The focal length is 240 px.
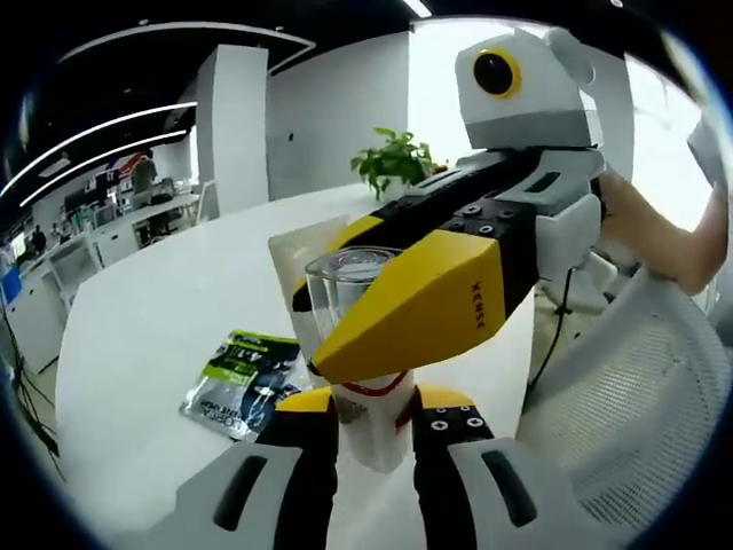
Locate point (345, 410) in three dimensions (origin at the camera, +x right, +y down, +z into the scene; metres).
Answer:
(-0.011, 0.054, 0.087)

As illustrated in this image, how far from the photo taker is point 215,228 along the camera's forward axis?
2.571ft

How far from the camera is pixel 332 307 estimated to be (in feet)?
0.23

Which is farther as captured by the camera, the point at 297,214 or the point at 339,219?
the point at 297,214

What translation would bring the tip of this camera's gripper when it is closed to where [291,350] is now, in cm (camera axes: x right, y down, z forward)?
(-10.0, 4.5, 16.5)

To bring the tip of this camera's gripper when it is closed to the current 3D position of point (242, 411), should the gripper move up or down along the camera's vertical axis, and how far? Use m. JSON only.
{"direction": "down", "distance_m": 0.091}

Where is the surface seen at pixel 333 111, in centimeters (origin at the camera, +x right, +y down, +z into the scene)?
(-46.5, -201.9, 249.0)

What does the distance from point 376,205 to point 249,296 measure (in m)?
0.74

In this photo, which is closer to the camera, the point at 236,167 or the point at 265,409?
the point at 265,409

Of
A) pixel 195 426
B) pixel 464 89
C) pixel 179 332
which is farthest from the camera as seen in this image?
pixel 179 332

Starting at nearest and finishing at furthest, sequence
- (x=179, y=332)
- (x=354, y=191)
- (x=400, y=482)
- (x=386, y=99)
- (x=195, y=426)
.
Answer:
(x=400, y=482) < (x=195, y=426) < (x=179, y=332) < (x=354, y=191) < (x=386, y=99)

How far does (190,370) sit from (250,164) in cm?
290.4

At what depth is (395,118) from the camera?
87.04 inches

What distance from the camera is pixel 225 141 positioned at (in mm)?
2041

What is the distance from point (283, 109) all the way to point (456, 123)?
8.140 feet

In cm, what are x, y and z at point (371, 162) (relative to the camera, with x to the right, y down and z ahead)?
(0.1, -48.8, 97.3)

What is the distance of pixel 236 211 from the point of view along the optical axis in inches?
98.56

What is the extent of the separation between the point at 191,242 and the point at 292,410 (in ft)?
2.74

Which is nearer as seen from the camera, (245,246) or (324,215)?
(245,246)

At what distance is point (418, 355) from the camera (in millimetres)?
54

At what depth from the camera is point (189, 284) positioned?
1.392 feet

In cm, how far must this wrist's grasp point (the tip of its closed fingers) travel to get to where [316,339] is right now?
4.7

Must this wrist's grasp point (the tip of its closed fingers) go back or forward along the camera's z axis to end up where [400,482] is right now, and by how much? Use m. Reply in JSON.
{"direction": "forward", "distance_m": 0.025}

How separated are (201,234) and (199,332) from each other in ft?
2.02

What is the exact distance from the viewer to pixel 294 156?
3.04 meters

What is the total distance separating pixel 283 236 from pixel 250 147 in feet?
9.94

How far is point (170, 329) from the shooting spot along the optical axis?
0.975 ft
